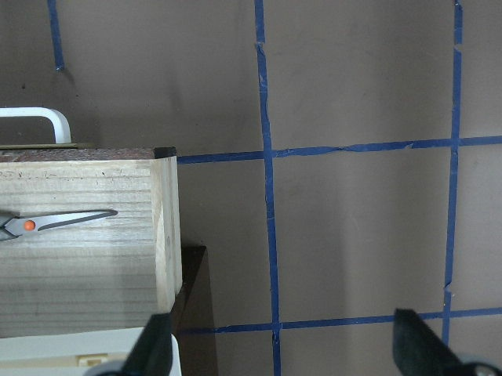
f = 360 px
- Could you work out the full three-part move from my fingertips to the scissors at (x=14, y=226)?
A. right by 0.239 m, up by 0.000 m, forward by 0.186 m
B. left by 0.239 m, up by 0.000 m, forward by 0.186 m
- B
